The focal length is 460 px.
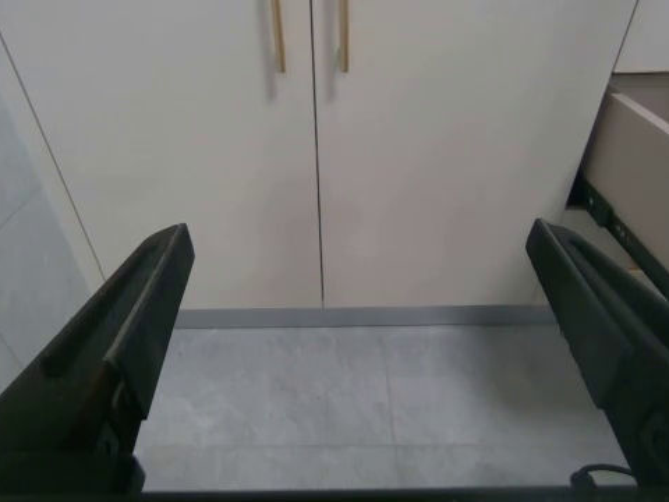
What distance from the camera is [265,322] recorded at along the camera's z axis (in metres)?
0.98

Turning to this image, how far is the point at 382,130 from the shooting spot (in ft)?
2.17

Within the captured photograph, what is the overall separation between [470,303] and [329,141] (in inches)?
17.13

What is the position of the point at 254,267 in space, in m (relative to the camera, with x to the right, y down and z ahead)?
(-0.148, 0.030, 0.820)

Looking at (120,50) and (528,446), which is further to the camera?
(528,446)

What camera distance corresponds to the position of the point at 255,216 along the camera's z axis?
753 millimetres

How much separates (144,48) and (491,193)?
54.8 centimetres

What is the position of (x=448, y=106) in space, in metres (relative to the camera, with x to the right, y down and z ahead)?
(0.159, -0.203, 0.641)

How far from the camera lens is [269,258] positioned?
80.9 centimetres

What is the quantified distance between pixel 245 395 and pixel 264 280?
0.730ft

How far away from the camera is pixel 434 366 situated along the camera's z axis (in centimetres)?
90.4

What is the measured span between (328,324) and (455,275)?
30.0 cm

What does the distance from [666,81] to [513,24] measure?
0.856 feet

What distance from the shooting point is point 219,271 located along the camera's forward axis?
824 mm

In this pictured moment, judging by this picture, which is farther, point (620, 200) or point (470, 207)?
point (470, 207)

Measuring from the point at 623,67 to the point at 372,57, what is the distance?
340 millimetres

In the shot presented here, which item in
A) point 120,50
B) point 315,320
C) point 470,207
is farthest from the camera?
point 315,320

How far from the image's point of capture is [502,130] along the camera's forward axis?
664 mm

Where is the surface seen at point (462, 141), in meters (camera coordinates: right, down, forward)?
(0.187, -0.162, 0.674)

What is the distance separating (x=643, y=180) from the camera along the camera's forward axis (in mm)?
579

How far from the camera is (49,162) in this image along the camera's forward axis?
677 mm

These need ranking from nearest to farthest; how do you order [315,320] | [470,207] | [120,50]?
1. [120,50]
2. [470,207]
3. [315,320]

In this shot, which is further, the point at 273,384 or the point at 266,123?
the point at 273,384
